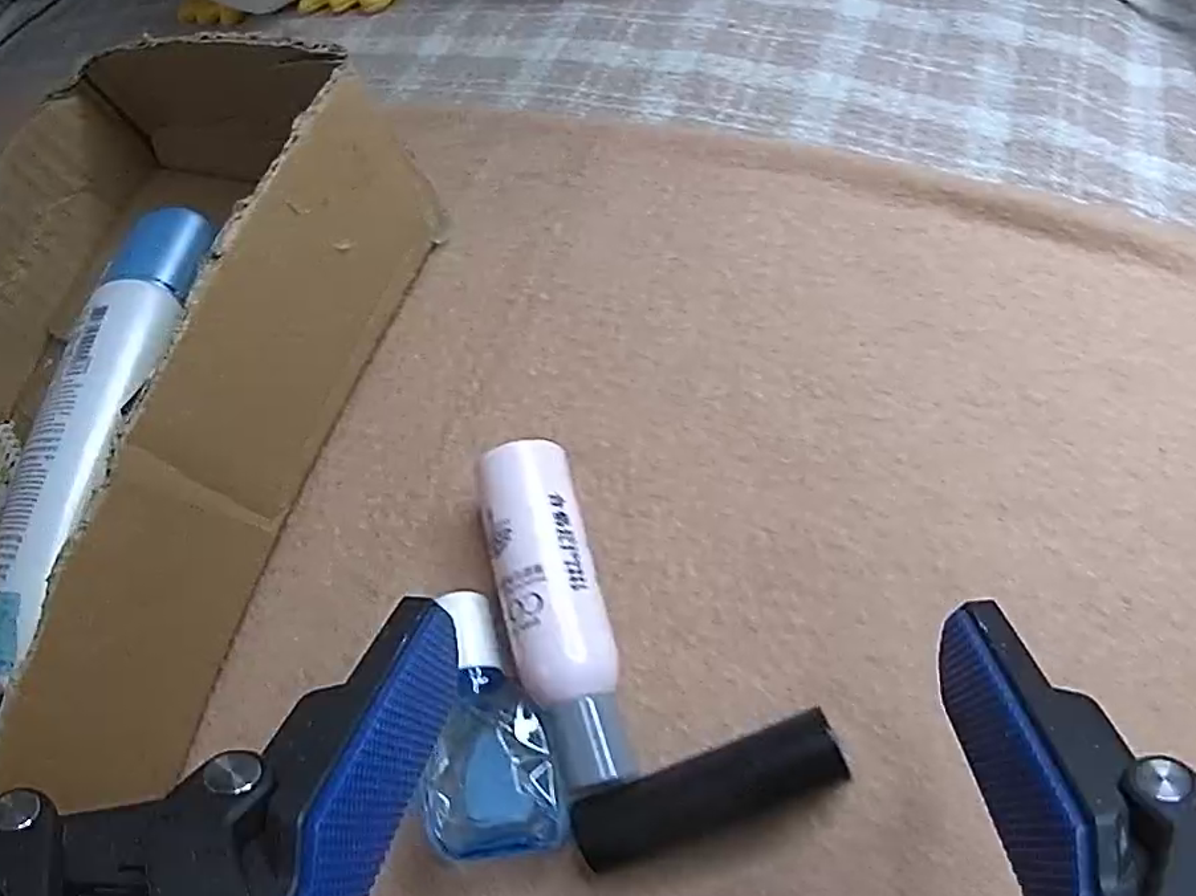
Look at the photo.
Query: I'm about to grab the pale pink bottle. How wide is it (cm)? Just the number.
Result: 2.0
Query: How far back from the lens is the cardboard box (cm)? Just the number.
Result: 22.3
